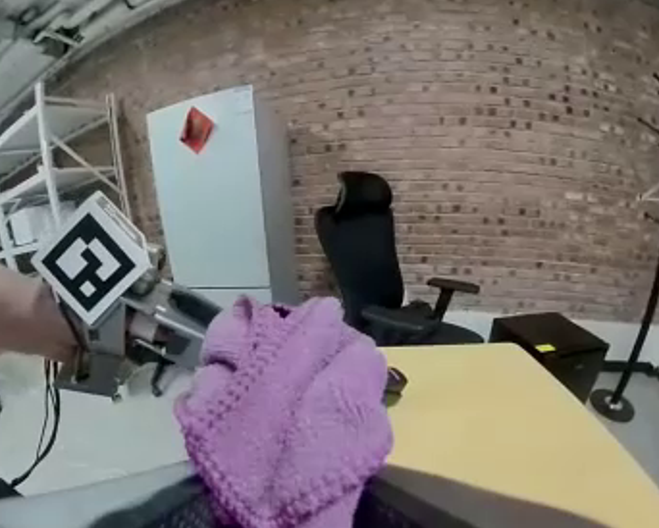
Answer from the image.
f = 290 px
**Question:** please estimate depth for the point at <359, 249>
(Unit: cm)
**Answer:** Depth: 122.3cm.

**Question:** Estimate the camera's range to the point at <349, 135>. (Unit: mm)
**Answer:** Looks like 1574mm.

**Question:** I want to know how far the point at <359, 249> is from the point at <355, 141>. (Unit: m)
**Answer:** I'd say 0.700m.

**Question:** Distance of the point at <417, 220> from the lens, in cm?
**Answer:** I'd estimate 162.5cm.

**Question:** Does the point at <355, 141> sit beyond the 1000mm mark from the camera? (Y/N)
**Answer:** Y

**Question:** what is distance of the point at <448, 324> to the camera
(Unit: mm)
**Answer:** About 1320mm.

